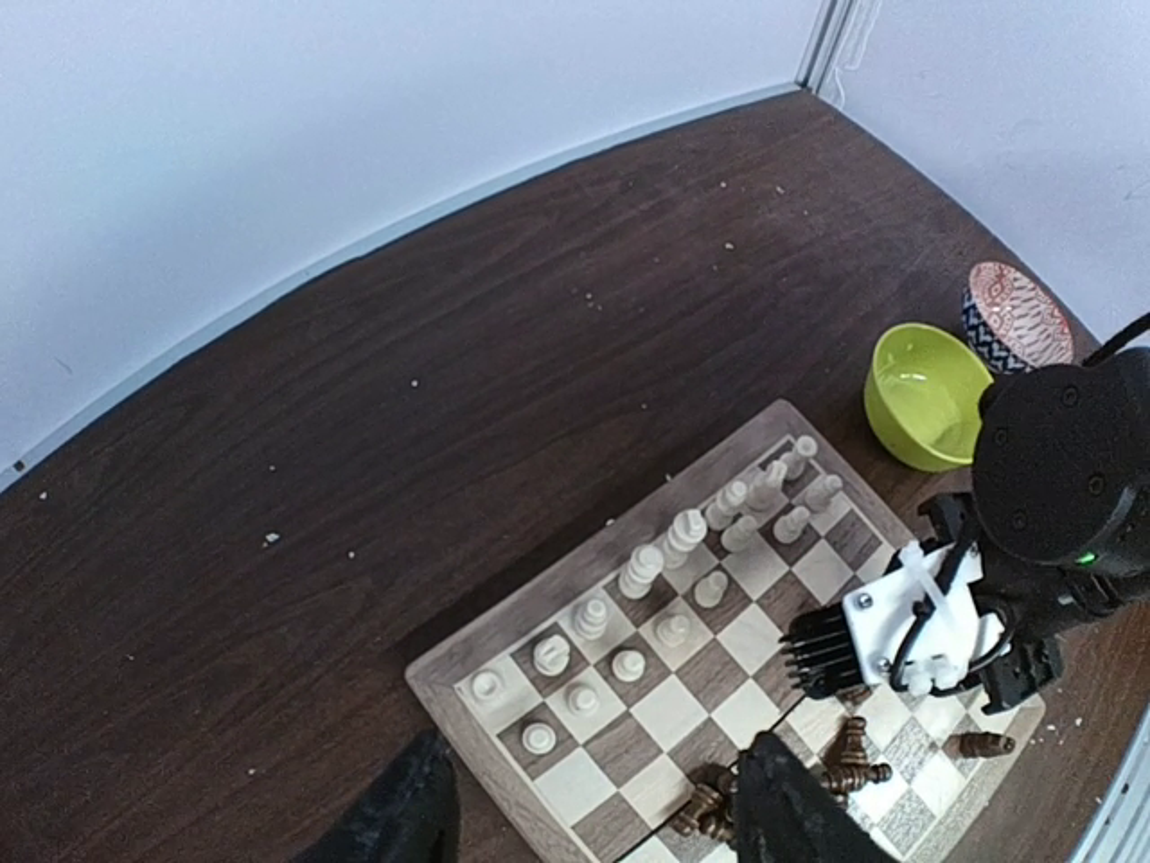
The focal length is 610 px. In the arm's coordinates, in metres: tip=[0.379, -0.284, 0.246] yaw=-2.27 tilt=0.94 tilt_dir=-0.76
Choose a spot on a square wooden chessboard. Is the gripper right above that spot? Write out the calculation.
Square wooden chessboard: pixel (597, 799)
Where the gripper would land: (563, 761)
Offset right in the image ≈ 0.017 m
Offset up in the image ≈ -0.020 m
Image right, in the arm's axes = (cos(yaw), sin(yaw)) = (cos(-2.27), sin(-2.27)) = (-0.644, -0.765)
Image up, in the arm's axes = (-sin(yaw), cos(yaw)) = (0.765, -0.644)
Move = offset right × image right + offset up × image up = 0.017 × (-0.644, -0.765) + (-0.020) × (0.765, -0.644) = (-0.026, 0.000) m
Goal = tip + move = (0.379, -0.284) + (-0.026, 0.000) = (0.353, -0.284) m
Distance to move = √((-0.026)² + 0.000²) = 0.026 m
Lined up (within 0.02 m)? 0.026 ≥ 0.02, so no
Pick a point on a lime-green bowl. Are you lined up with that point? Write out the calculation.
Lime-green bowl: pixel (928, 382)
Where the gripper would land: (563, 761)
Offset right in the image ≈ 0.272 m
Offset up in the image ≈ 0.251 m
Image right, in the arm's axes = (cos(yaw), sin(yaw)) = (cos(-2.27), sin(-2.27)) = (-0.644, -0.765)
Image up, in the arm's axes = (-sin(yaw), cos(yaw)) = (0.765, -0.644)
Move = offset right × image right + offset up × image up = 0.272 × (-0.644, -0.765) + 0.251 × (0.765, -0.644) = (0.017, -0.370) m
Goal = tip + move = (0.379, -0.284) + (0.017, -0.370) = (0.396, -0.654) m
Distance to move = √(0.017² + (-0.370)²) = 0.370 m
Lined up (within 0.02 m)? 0.370 ≥ 0.02, so no
